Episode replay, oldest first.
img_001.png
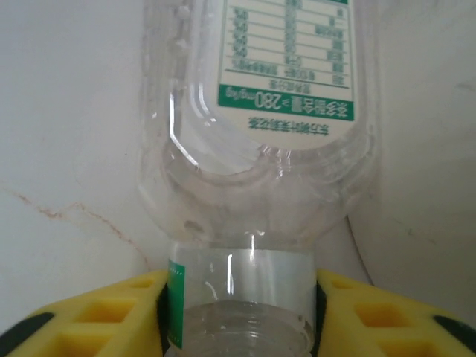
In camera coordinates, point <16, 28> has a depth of 9.6 centimeters.
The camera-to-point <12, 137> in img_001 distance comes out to 9.1 centimeters.
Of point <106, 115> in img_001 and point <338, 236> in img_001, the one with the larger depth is point <338, 236> in img_001.
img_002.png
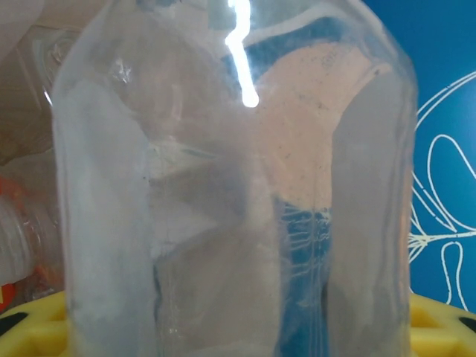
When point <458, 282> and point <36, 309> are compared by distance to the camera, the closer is point <36, 309>.
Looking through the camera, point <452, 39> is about 24.8 centimeters away.
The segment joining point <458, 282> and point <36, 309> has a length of 26.9 centimeters.
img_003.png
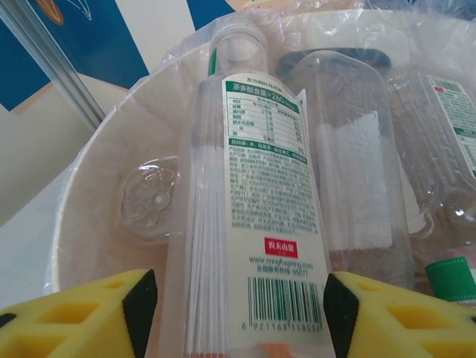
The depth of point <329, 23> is 19.2 centimeters.
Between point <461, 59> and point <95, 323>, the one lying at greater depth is point <461, 59>.
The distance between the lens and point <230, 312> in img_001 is 6.9 centimeters.
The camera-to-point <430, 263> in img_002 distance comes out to 23.0 centimeters.
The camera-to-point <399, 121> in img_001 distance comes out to 9.9 centimeters.
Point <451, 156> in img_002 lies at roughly 23.5 centimeters from the camera.
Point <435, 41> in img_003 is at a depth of 17.0 centimeters.
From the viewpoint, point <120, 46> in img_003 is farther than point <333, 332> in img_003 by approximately 34.0 centimeters.
